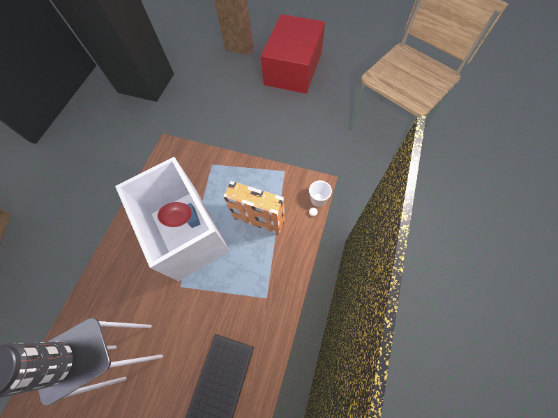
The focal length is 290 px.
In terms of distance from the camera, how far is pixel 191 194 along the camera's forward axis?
34.43 inches

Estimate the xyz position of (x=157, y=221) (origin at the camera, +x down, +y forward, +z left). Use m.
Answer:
(0.048, 1.079, 0.455)

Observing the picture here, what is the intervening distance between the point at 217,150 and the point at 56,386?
0.88 metres

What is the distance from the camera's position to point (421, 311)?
5.266 ft

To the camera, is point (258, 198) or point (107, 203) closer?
point (258, 198)

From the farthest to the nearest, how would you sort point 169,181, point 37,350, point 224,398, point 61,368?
point 169,181 > point 224,398 > point 61,368 > point 37,350

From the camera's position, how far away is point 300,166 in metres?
2.01

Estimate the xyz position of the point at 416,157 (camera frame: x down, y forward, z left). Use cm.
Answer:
(-12.8, 70.9, -33.8)

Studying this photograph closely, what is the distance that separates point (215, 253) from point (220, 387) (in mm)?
396

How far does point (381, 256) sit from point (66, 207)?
6.886ft

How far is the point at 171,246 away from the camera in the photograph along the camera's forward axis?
40.84 inches

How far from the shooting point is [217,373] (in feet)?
2.82

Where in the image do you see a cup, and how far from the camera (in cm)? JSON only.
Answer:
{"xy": [319, 193], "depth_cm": 109.3}

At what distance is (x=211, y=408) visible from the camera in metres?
0.83

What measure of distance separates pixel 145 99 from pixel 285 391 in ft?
7.50

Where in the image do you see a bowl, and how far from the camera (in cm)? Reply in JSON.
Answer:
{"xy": [174, 214], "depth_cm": 102.4}

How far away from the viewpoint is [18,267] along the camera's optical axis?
1803 mm

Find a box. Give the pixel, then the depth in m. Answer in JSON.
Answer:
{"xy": [255, 207], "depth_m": 0.879}

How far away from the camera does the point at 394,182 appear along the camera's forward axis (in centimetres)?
82.3

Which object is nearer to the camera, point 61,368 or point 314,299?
point 61,368
